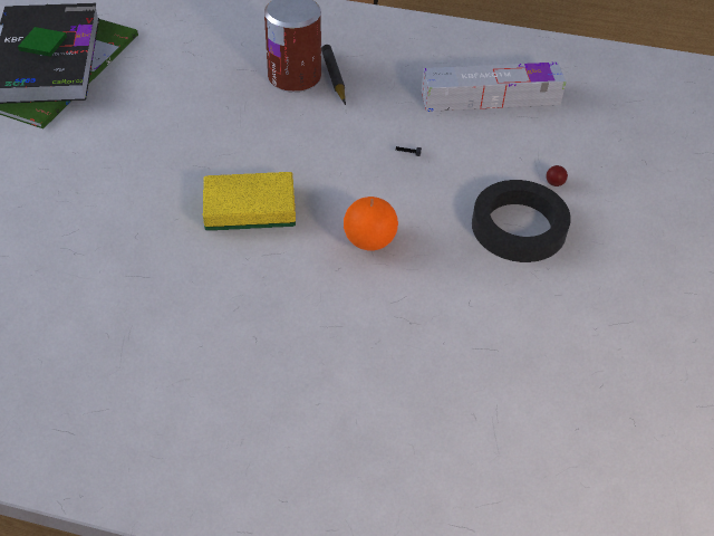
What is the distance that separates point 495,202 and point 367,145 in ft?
0.623

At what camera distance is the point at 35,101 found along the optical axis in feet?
3.900

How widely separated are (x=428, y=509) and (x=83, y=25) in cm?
84.2

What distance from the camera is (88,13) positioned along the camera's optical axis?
1.281 meters

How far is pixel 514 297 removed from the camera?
3.290 feet

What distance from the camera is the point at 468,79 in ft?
3.918

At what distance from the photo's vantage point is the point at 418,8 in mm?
2652

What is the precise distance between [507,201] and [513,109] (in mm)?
184

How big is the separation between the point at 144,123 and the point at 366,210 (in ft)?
1.187

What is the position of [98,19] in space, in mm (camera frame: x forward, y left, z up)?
(1315, 379, 365)

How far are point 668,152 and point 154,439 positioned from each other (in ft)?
2.422

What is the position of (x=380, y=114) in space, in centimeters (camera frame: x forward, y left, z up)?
(120.5, -3.2, 20.5)

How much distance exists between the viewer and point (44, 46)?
1216 millimetres

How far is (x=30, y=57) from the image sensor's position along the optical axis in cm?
121.0

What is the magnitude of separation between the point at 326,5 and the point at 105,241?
0.554 m

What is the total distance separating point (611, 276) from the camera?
1.027 m

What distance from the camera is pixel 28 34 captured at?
4.086 feet

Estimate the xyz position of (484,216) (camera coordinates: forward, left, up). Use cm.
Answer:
(105.1, -14.9, 6.0)
